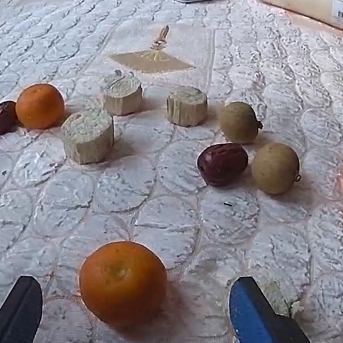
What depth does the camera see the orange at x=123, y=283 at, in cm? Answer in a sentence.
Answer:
Seen from the camera, the orange at x=123, y=283 lies at a depth of 12.3 cm.
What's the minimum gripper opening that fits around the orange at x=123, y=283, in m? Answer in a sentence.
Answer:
The span of the orange at x=123, y=283 from edge to edge is 0.035 m.
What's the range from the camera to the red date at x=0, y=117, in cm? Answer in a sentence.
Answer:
The range from the camera to the red date at x=0, y=117 is 22.1 cm.
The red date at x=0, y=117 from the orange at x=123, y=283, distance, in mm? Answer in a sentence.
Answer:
As the crow flies, the red date at x=0, y=117 to the orange at x=123, y=283 is 155 mm.
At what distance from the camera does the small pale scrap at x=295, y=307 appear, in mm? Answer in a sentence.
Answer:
Measured from the camera, the small pale scrap at x=295, y=307 is 118 mm away.
